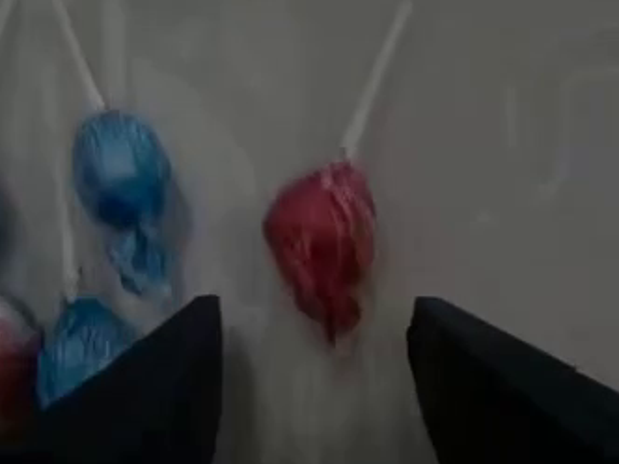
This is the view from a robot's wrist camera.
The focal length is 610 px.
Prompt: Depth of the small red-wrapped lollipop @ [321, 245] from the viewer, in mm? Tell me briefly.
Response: Relative to the camera, the small red-wrapped lollipop @ [321, 245] sits at a depth of 104 millimeters.

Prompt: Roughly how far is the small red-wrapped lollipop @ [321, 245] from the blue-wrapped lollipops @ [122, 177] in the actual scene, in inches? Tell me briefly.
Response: The distance from the small red-wrapped lollipop @ [321, 245] to the blue-wrapped lollipops @ [122, 177] is 1.6 inches.

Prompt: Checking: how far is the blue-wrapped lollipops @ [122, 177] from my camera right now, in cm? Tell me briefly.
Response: Along the camera's viewing axis, the blue-wrapped lollipops @ [122, 177] is 11.2 centimeters out.

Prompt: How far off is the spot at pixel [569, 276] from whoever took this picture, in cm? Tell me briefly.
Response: The camera is separated from the spot at pixel [569, 276] by 11.9 centimeters.

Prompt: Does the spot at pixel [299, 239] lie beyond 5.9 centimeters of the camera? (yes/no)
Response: Yes

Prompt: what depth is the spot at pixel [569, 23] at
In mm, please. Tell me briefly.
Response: In this image, the depth of the spot at pixel [569, 23] is roughly 145 millimeters.

